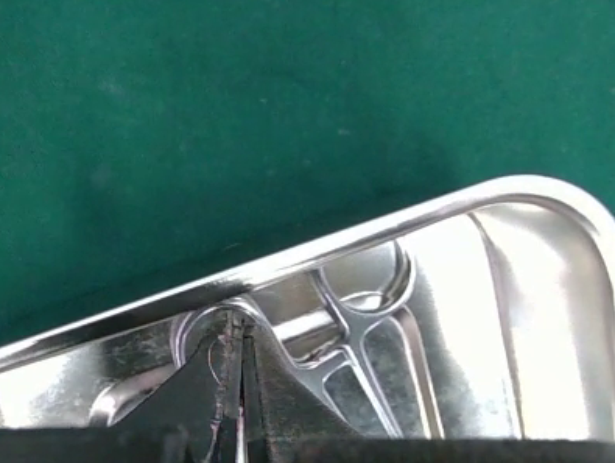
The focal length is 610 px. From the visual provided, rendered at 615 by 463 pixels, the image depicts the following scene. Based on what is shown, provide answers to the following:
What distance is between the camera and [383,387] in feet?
0.56

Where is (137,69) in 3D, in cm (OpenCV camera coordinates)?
(-3.9, -3.7, 13.8)

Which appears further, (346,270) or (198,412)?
(346,270)

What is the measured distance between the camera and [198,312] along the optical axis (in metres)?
0.15

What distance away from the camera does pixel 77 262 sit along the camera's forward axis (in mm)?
142

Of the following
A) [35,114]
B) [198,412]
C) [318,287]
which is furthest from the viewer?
[318,287]

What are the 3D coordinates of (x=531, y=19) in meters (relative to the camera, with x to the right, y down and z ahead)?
(0.057, -0.054, 0.164)

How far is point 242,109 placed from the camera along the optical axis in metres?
0.15

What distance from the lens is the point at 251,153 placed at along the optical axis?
14.9 cm

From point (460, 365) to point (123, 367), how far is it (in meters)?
0.09

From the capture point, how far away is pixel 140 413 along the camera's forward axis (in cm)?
8.4

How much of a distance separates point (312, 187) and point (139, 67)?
2.00 inches

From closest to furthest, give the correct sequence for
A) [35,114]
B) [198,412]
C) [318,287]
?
[198,412] < [35,114] < [318,287]

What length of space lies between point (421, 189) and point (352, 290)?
3.2 cm

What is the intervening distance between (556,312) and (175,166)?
4.25 inches

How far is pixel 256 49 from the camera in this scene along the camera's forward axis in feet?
0.48

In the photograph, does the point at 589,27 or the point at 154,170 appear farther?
the point at 589,27

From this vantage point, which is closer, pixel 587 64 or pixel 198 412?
pixel 198 412

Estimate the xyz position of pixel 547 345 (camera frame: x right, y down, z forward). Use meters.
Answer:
(0.066, 0.032, 0.175)

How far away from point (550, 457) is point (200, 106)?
0.12 m

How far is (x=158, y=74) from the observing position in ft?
0.46

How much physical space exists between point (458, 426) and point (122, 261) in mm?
109

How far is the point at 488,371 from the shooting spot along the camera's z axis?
0.592 feet
